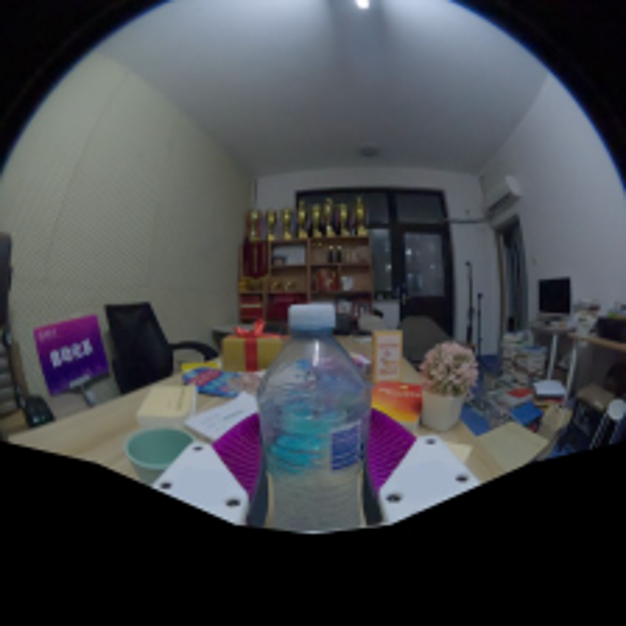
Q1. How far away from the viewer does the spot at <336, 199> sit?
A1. 11.2 ft

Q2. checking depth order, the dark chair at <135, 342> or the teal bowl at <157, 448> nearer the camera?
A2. the teal bowl

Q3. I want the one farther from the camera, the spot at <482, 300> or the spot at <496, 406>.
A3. the spot at <482, 300>

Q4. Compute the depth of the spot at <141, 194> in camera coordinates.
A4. 4.8 ft

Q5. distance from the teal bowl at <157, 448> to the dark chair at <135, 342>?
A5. 4.8 ft

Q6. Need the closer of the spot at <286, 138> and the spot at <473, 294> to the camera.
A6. the spot at <286, 138>

